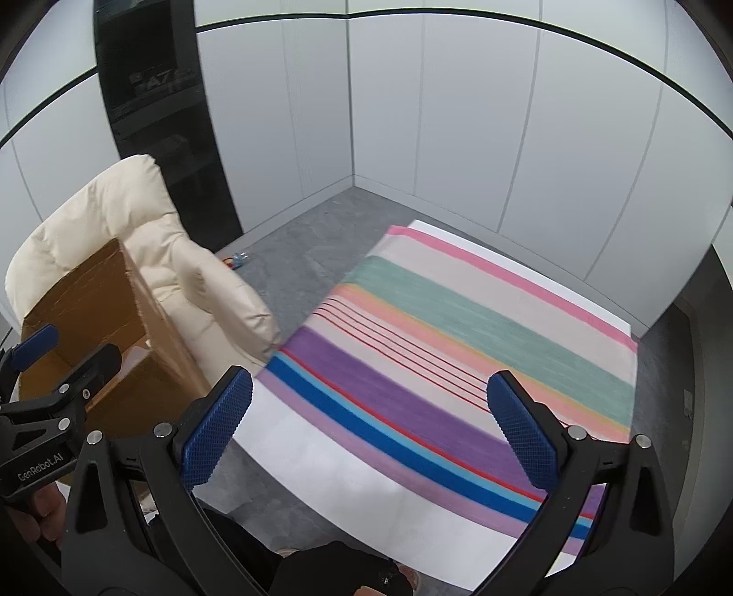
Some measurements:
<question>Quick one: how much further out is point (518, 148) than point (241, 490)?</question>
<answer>approximately 0.284 metres</answer>
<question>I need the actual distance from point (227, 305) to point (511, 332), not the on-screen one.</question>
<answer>approximately 0.446 metres</answer>
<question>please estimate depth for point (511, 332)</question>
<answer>approximately 0.410 metres</answer>
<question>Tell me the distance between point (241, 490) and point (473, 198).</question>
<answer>approximately 1.415 metres</answer>
